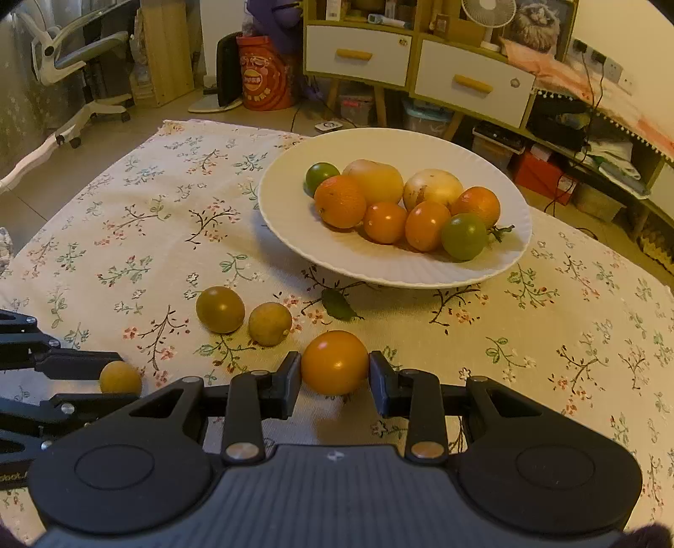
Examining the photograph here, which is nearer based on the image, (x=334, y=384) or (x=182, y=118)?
(x=334, y=384)

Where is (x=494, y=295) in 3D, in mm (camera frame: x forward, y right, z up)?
(209, 118, -6)

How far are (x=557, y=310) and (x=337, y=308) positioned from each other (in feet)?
0.580

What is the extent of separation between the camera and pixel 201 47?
124.7 centimetres

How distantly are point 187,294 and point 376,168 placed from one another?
0.550 feet

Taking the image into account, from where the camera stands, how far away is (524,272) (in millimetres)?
225

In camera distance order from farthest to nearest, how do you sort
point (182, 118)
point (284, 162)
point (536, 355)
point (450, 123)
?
point (182, 118), point (450, 123), point (284, 162), point (536, 355)

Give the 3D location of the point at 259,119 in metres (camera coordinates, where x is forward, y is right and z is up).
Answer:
(1.087, -0.297, 0.661)

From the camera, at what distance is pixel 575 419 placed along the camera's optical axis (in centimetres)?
15.0

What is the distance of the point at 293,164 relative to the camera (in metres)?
0.251

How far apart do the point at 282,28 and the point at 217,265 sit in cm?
113.2

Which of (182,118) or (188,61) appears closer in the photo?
(182,118)

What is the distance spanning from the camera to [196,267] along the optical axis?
221 millimetres

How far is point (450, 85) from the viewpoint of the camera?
2.540 ft

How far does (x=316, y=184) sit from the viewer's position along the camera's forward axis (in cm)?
23.1

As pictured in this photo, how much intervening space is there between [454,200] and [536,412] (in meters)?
0.184

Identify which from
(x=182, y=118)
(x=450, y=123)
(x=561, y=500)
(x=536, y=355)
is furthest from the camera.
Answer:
(x=182, y=118)

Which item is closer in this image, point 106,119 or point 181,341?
point 181,341

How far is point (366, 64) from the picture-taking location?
828 millimetres

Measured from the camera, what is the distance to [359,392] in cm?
16.7

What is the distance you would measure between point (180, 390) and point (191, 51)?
6.520 feet

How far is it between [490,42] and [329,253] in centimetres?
109.5

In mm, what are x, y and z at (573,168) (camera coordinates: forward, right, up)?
(746, 781, 386)
